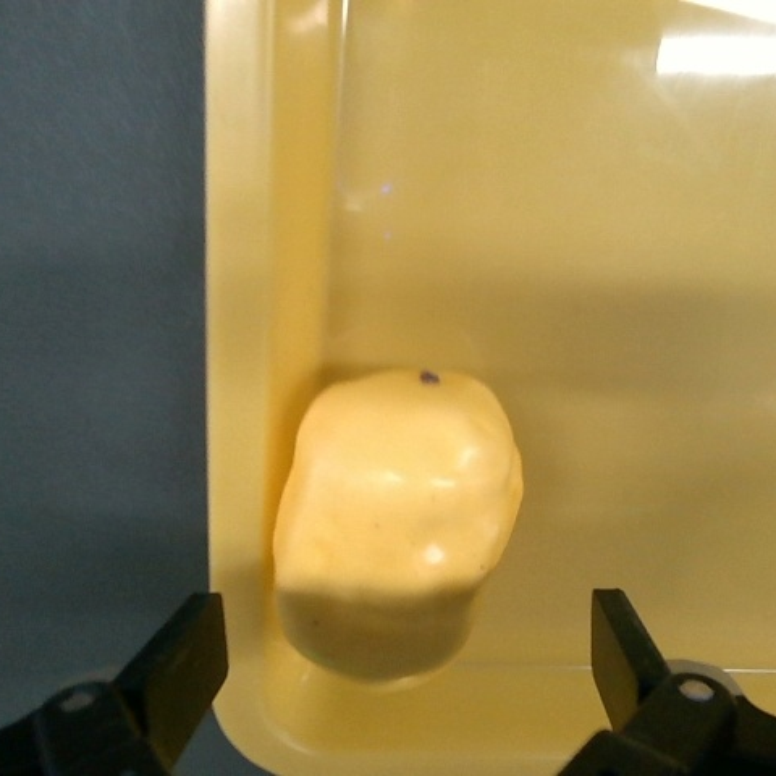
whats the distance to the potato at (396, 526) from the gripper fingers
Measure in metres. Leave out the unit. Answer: 0.041
